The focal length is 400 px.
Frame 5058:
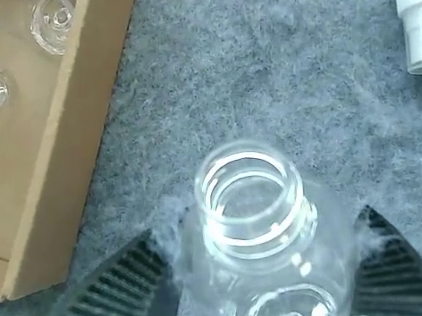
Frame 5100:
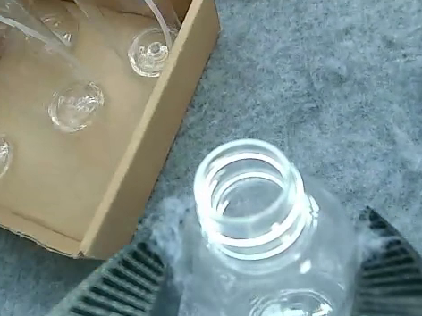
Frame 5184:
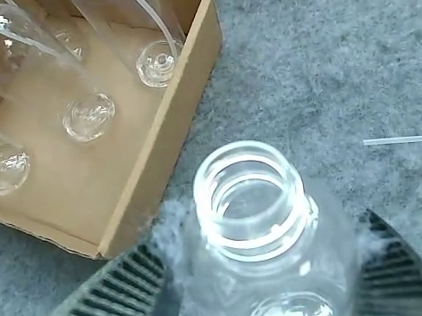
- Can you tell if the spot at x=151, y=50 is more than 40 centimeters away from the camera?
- no
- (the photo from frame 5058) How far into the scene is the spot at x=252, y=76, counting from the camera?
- 18.5 centimeters
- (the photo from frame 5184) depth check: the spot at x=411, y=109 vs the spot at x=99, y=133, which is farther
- the spot at x=99, y=133
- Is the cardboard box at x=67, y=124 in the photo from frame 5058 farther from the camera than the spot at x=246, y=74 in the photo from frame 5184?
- no
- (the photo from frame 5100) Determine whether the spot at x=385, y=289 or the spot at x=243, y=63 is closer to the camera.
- the spot at x=385, y=289
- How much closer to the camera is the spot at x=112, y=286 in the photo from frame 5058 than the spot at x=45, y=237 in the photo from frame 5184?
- 10.1 centimeters
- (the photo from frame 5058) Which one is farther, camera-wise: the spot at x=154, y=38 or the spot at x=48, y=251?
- the spot at x=154, y=38
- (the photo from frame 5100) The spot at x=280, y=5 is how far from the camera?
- 24.7 centimeters
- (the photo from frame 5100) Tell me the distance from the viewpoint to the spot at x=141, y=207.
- 21.5 centimeters
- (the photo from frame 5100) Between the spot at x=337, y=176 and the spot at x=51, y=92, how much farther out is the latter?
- 5.4 centimeters
